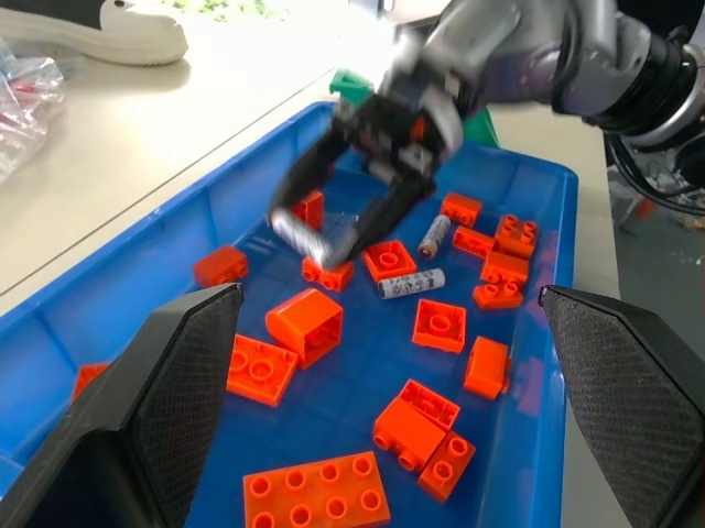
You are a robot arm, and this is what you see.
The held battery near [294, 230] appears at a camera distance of 250 mm.
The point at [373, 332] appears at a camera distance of 260 mm.
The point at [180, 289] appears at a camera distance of 265 mm.
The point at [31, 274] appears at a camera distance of 271 mm.
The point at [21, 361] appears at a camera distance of 181 mm.
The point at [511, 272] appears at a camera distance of 295 mm.
